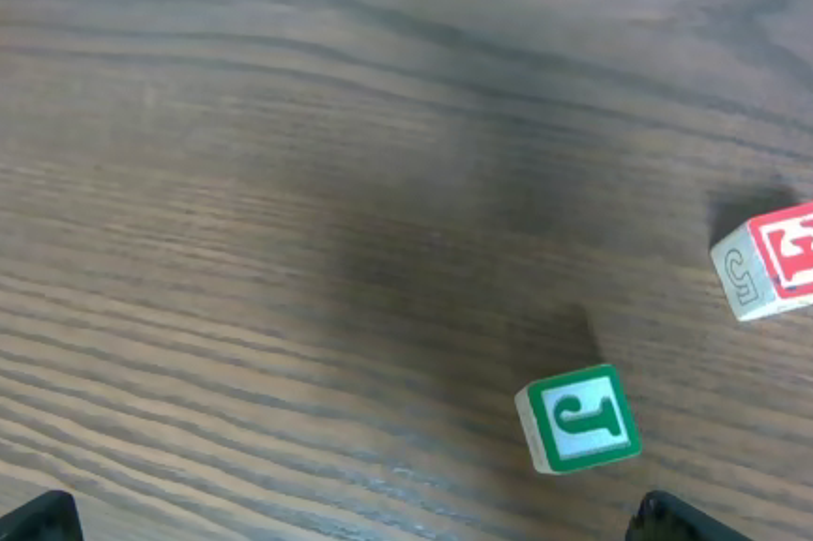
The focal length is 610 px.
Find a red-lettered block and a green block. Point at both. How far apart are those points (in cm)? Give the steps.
Red-lettered block: pixel (789, 262), depth ≈ 19.9 cm
Green block: pixel (573, 406), depth ≈ 19.7 cm
Difference in the image plane ≈ 8.6 cm
Depth difference = 19.9 - 19.7 = 0.2 cm
Total distance = sqrt(difference in the image plane^2 + depth difference^2) = sqrt(8.6^2 + 0.2^2) = 8.6 cm
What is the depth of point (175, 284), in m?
0.258
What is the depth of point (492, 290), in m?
0.240
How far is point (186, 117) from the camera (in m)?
0.276
